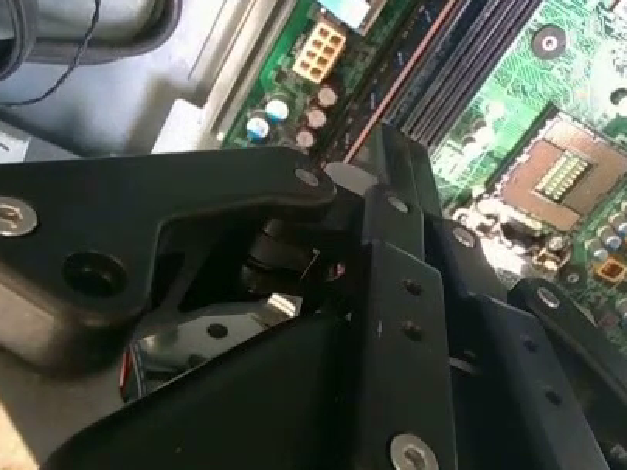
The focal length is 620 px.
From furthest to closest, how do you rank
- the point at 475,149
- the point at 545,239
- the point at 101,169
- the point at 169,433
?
the point at 545,239
the point at 475,149
the point at 101,169
the point at 169,433

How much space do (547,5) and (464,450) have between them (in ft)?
0.532

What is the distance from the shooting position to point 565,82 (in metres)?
0.204

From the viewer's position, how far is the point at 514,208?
23.4 centimetres

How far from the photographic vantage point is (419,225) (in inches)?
4.44

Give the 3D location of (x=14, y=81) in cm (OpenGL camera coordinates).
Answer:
(-10.9, 5.7, -23.0)

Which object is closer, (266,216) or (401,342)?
(401,342)

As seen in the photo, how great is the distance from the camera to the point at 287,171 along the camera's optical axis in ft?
0.360

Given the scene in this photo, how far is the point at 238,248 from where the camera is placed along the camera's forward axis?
105 mm

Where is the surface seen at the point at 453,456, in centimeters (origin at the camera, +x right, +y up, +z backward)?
(1.5, -2.4, -6.6)

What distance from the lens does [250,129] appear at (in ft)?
0.701

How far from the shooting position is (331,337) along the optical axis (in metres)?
0.087

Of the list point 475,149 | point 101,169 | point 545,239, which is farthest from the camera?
point 545,239

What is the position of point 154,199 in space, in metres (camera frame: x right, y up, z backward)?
(-0.022, 0.005, -0.087)

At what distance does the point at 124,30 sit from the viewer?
0.719 ft

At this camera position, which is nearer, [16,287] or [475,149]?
[16,287]

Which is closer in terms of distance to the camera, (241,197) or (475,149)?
(241,197)

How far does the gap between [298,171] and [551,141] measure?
0.140 m

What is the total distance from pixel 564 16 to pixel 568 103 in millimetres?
32

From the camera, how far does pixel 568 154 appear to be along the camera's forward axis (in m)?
0.220

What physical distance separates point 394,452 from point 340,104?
15.6cm

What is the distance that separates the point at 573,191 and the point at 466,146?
0.047 m

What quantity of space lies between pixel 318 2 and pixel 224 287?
0.400 ft
